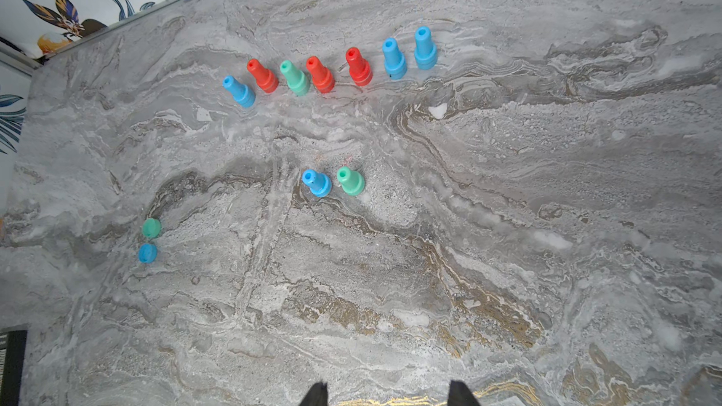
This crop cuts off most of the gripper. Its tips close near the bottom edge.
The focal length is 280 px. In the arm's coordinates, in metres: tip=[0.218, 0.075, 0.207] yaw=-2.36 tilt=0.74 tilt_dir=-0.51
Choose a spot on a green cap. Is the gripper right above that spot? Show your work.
Green cap: pixel (350, 177)
Going straight down, the gripper lands at: (441, 342)
Offset right in the picture ≈ -0.088 m
Offset up in the picture ≈ 0.158 m
Picture right, in the arm's axes = (cos(yaw), sin(yaw)) = (cos(-2.36), sin(-2.36)) = (-0.710, -0.704)
Picture up, in the arm's axes = (-sin(yaw), cos(yaw)) = (0.704, -0.710)
Move = offset right × picture right + offset up × picture up = -0.088 × (-0.710, -0.704) + 0.158 × (0.704, -0.710) = (0.174, -0.050) m
Target = tip + move = (0.218, 0.075) + (0.174, -0.050) = (0.392, 0.025) m
Distance to move = √(0.174² + (-0.050)²) = 0.181 m
Lined up (within 0.02 m)? 0.181 ≥ 0.02, so no
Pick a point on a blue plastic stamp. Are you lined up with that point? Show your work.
Blue plastic stamp: pixel (316, 179)
Going straight down, the gripper lands at: (441, 342)
Offset right in the picture ≈ -0.131 m
Offset up in the picture ≈ 0.162 m
Picture right, in the arm's axes = (cos(yaw), sin(yaw)) = (cos(-2.36), sin(-2.36)) = (-0.710, -0.704)
Picture up, in the arm's axes = (-sin(yaw), cos(yaw)) = (0.704, -0.710)
Move = offset right × picture right + offset up × picture up = -0.131 × (-0.710, -0.704) + 0.162 × (0.704, -0.710) = (0.207, -0.023) m
Target = tip + move = (0.218, 0.075) + (0.207, -0.023) = (0.425, 0.052) m
Distance to move = √(0.207² + (-0.023)²) = 0.208 m
Lined up (within 0.02 m)? 0.208 ≥ 0.02, so no
